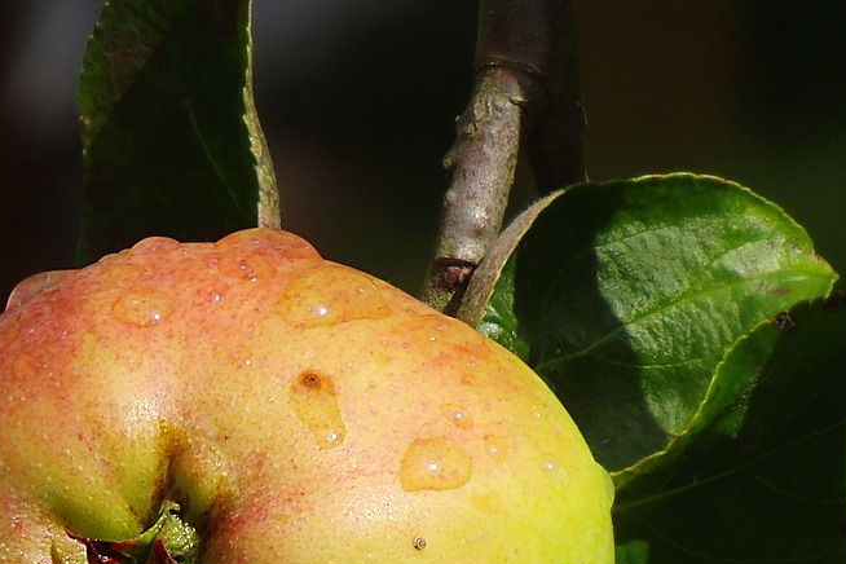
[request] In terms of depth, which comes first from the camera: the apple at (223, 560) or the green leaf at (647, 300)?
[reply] The apple
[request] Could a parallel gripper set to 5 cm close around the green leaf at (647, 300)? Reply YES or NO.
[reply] YES
